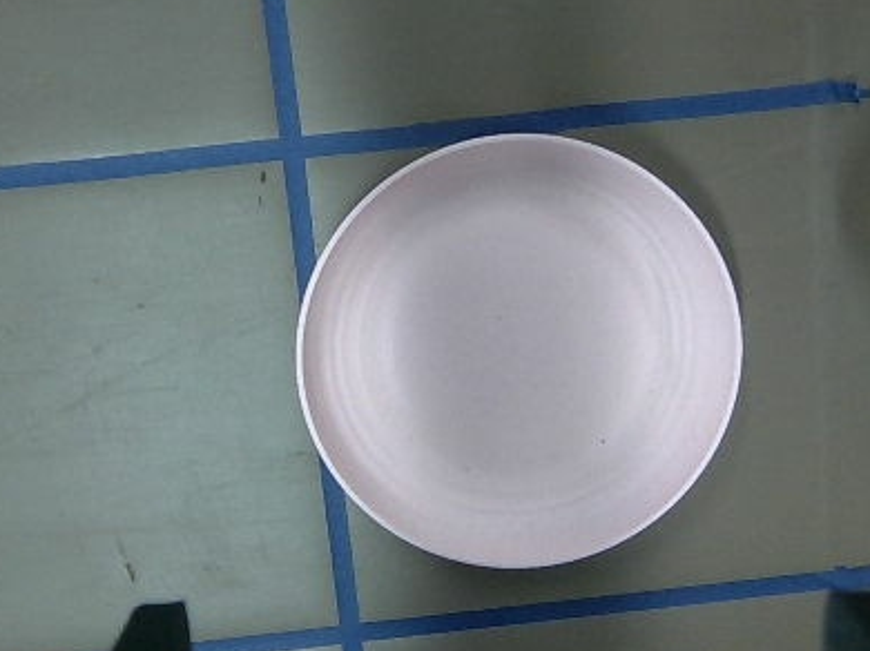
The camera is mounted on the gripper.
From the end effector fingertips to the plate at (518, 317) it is 32 cm.
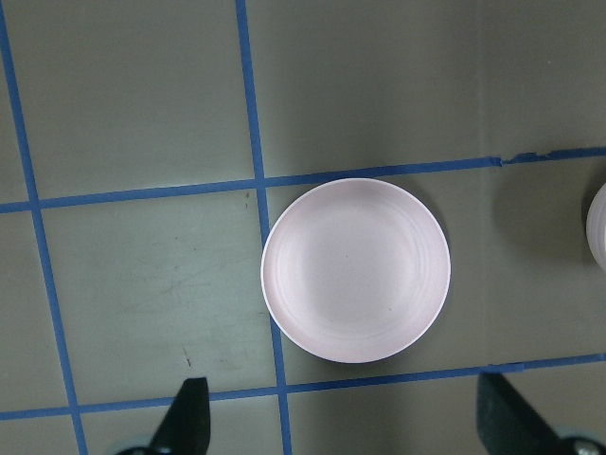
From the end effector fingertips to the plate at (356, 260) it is 33 cm.
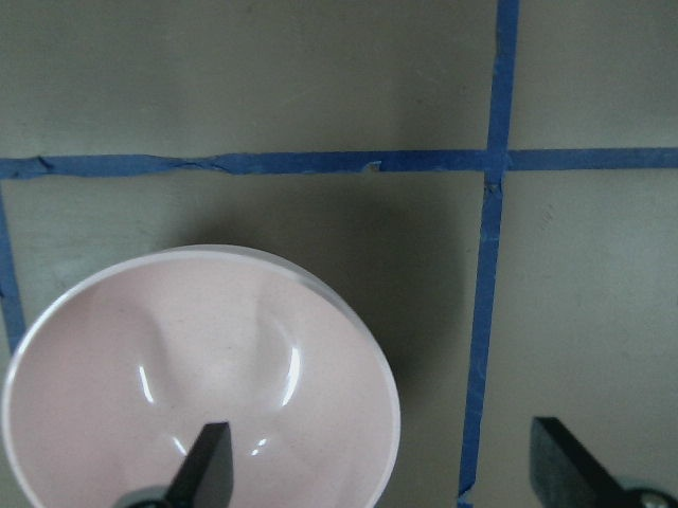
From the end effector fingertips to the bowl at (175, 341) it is 13 cm.
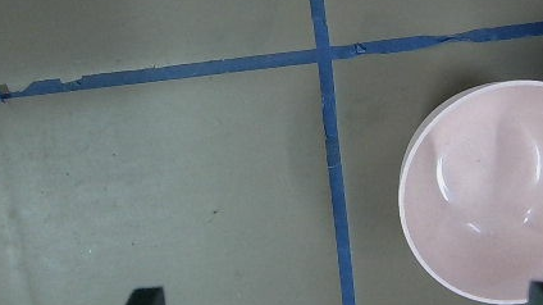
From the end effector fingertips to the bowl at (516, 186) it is 32 cm.
